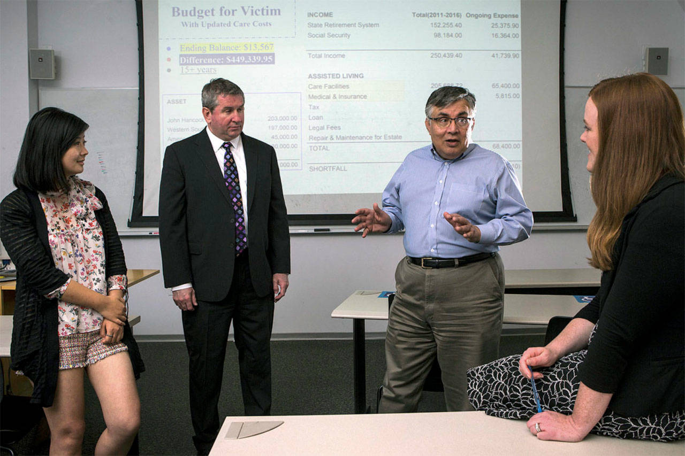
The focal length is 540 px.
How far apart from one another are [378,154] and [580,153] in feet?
5.48

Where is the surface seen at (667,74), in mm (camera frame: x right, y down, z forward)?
(2668, -1267, 4422)

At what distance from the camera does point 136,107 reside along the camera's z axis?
4.27 m

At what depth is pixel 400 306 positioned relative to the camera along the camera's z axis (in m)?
2.16

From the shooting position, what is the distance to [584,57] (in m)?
4.38

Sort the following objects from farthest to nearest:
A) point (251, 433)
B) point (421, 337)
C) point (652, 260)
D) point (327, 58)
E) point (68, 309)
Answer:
point (327, 58)
point (421, 337)
point (68, 309)
point (251, 433)
point (652, 260)

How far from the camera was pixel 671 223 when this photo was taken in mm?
1003

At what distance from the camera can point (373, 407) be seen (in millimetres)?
3090

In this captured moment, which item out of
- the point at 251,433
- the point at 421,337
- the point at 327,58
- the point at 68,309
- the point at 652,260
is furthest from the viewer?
the point at 327,58

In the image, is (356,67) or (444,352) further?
(356,67)

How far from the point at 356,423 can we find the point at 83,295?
105 cm

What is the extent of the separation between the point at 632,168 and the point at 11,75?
454 centimetres

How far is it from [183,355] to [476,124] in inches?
113

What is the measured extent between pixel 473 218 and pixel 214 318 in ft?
3.89

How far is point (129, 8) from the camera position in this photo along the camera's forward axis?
4.24 m

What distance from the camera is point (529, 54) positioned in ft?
14.1

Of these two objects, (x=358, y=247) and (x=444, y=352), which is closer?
(x=444, y=352)

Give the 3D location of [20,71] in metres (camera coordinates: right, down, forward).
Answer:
(-2.51, -1.22, 4.18)

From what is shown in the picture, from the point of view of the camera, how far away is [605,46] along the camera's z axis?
14.4ft

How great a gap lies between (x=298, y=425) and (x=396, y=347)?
92 cm

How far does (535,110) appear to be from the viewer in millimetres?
4312

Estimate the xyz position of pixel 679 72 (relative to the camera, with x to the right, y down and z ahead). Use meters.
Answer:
(2.80, -1.29, 4.46)

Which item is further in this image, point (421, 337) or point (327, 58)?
point (327, 58)
